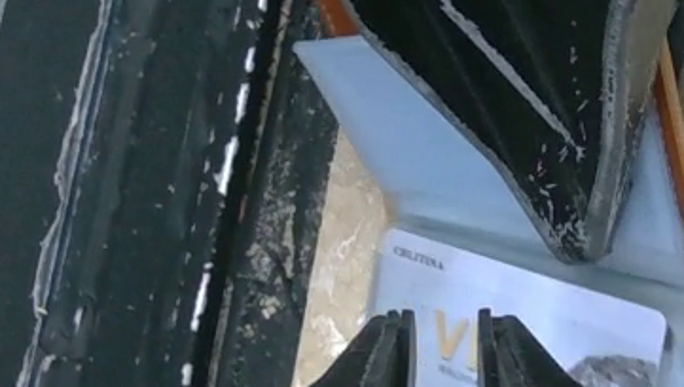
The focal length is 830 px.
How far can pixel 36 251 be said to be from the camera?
30.8 centimetres

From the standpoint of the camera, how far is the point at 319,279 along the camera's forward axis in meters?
0.27

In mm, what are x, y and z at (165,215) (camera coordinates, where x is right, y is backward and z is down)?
(-58, -290, 7)

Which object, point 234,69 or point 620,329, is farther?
point 234,69

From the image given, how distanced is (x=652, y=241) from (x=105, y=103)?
0.21 metres

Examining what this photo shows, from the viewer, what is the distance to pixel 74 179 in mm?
306

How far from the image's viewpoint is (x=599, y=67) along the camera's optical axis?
0.14 metres

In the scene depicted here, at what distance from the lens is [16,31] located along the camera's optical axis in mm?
325

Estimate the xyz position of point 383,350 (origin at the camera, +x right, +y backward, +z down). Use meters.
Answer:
(0.006, -0.116, 0.022)

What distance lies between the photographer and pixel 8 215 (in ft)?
1.03

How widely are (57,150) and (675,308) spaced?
0.732 feet

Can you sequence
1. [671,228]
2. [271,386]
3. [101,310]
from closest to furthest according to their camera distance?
[671,228] < [271,386] < [101,310]

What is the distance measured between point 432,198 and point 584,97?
2.93 inches

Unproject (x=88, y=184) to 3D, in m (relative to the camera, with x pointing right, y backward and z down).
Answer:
(-0.088, -0.304, -0.003)

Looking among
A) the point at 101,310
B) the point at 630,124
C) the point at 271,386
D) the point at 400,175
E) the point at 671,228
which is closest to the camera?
the point at 630,124

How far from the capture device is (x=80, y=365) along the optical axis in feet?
0.98

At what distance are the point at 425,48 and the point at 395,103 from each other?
3.5cm

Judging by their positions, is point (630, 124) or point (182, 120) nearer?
point (630, 124)

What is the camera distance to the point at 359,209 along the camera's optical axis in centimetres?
26.3

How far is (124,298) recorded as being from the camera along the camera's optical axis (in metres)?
0.29

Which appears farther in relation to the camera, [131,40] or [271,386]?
[131,40]
